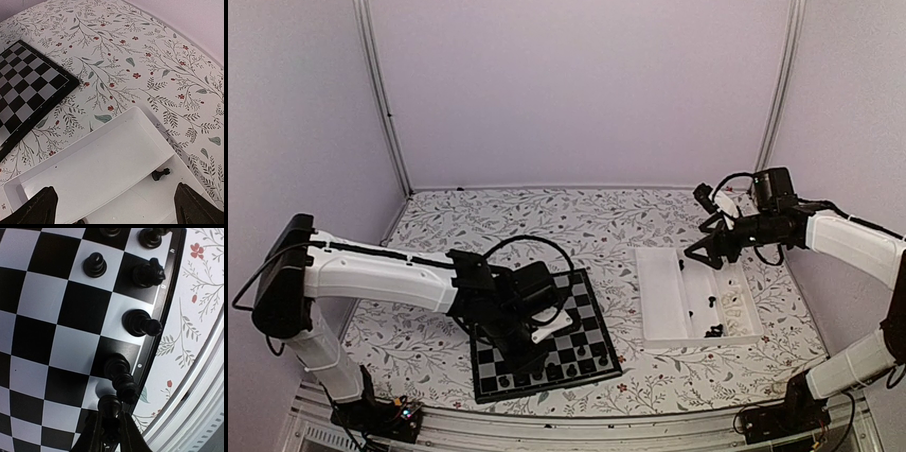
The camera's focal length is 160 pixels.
- sideways move needed to align with the board at pixel column 17, row 91, in m?
= left by 0.208
- Quick sanity check: is the white tray at pixel column 103, row 162 closer than 0.3 m to the end effector tips?
= yes
- Distance the end effector must still advance to come level with the board at pixel column 17, row 91, in m? Leave out the unit.
= 0.240
